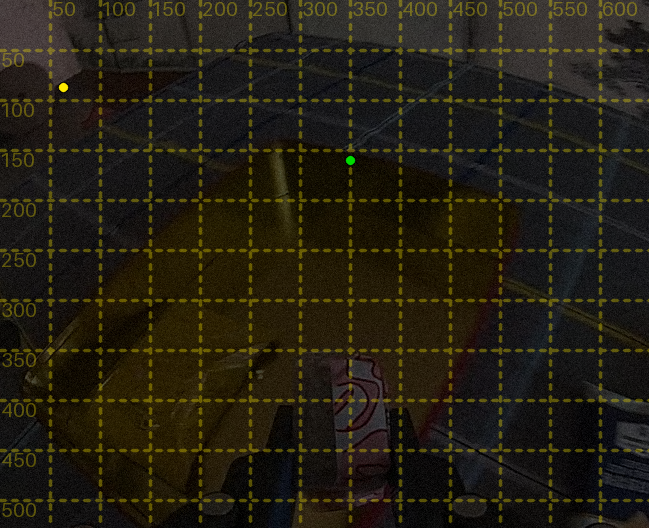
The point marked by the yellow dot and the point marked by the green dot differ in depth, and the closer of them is the point marked by the green dot.
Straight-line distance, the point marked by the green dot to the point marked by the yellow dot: 3.05 m.
